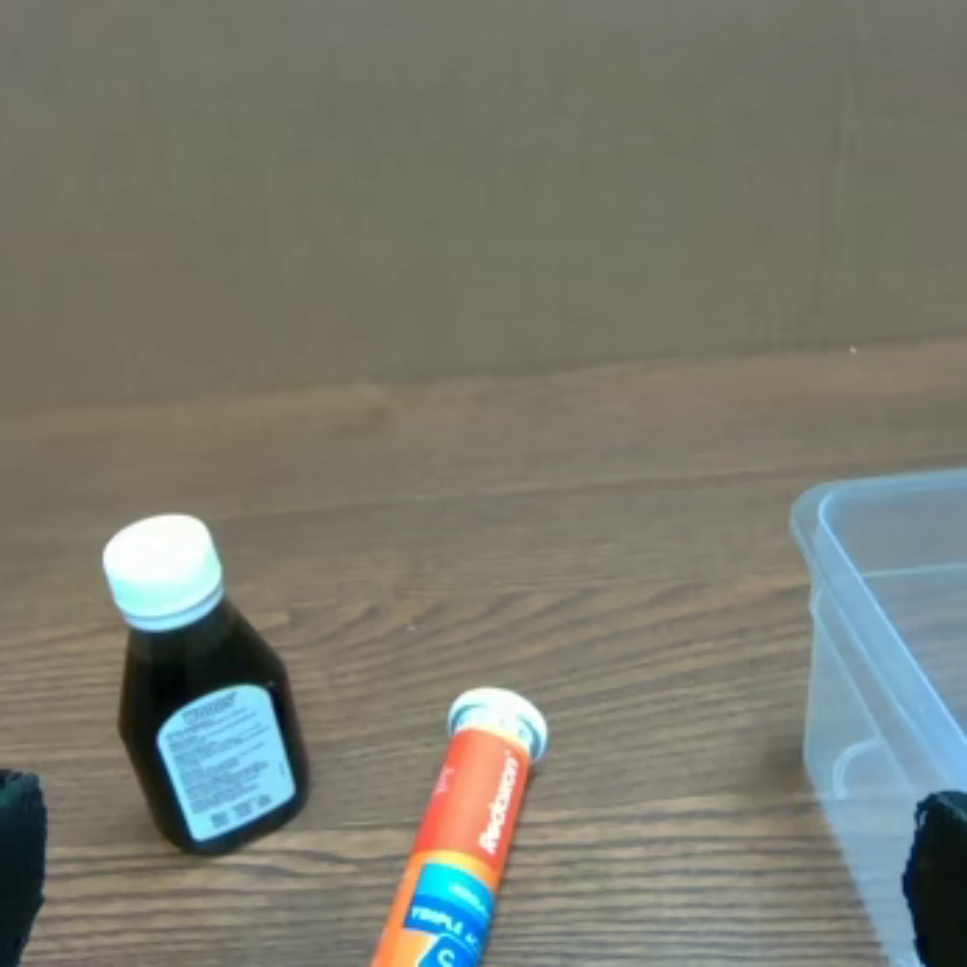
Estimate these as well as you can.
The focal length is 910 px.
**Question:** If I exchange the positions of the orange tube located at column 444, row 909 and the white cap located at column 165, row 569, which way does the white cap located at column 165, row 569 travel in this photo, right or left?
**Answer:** right

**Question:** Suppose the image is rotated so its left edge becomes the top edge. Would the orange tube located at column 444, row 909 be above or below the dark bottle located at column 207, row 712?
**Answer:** below

